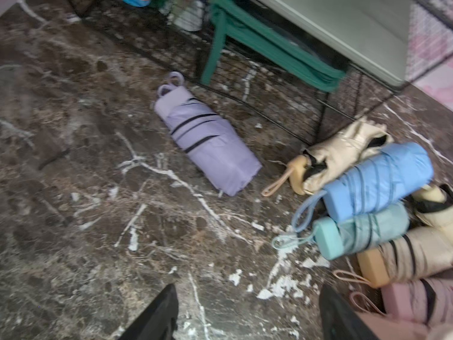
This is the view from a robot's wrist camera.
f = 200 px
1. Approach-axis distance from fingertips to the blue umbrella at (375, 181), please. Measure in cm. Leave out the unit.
18.3
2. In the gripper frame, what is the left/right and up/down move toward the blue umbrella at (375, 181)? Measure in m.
right: 0.175, down: 0.038
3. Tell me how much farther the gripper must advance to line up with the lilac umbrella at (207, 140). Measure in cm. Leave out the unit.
19.1
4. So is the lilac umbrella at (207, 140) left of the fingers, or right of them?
left
